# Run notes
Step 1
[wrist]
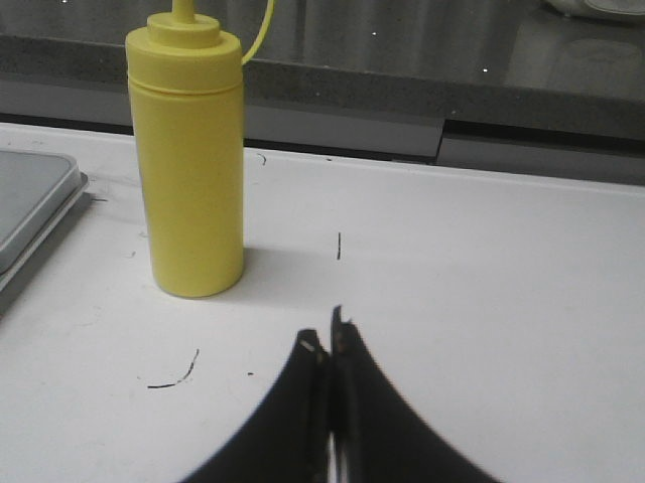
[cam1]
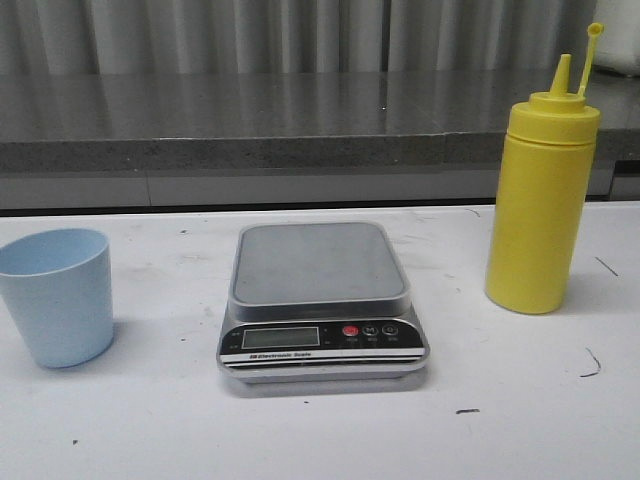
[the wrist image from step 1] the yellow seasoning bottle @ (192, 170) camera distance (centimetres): 27.9
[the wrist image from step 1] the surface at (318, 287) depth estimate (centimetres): 35.8
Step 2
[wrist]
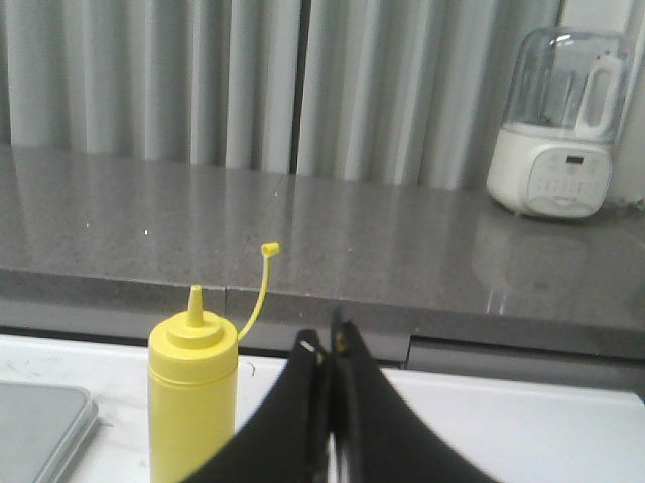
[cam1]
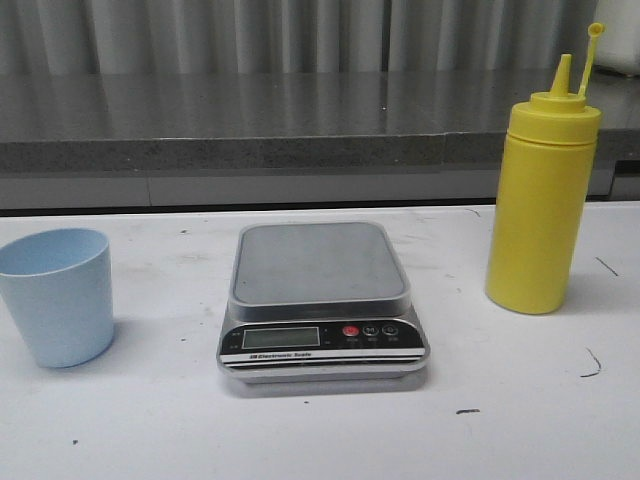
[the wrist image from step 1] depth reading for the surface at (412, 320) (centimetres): 33.8
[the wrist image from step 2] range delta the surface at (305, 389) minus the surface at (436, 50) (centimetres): -100.7
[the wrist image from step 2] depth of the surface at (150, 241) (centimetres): 68.4
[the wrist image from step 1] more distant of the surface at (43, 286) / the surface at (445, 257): surface at (445, 257)
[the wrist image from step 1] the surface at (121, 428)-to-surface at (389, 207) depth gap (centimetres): 20.8
